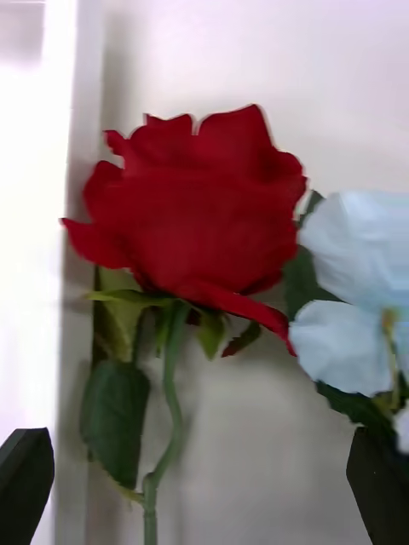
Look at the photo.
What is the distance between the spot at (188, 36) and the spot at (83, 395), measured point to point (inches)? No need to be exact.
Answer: 7 in
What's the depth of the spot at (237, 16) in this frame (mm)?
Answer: 160 mm
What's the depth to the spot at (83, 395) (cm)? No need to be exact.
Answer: 13 cm
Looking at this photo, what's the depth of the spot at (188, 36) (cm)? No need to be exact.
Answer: 16 cm
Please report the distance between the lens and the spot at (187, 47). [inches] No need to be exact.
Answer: 6 in
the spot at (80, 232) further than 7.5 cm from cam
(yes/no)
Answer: Yes
